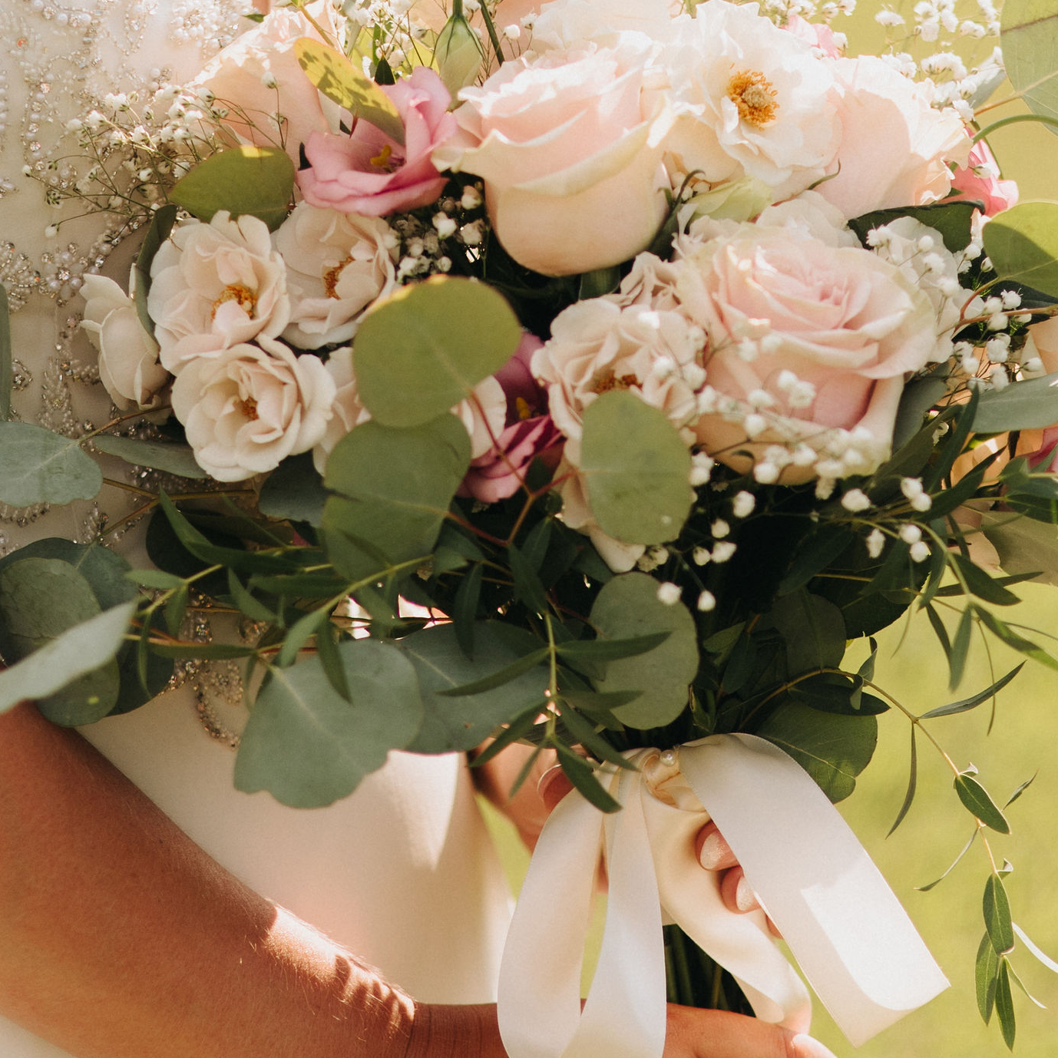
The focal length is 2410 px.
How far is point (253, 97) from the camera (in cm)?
64.0
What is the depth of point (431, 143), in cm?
61.6
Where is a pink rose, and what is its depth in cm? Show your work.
Pixel: (796, 328)
Edge pixels: (696, 226), (890, 425)
Size in pixels = √((890 − 696)² + (425 − 226)²) = 278 px
Real size ≈ 6.9 cm
Distance from the camera = focal length × real size / size in pixels = 2410 × 6.9 / 278 = 59.8 cm
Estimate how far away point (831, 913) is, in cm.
65.0
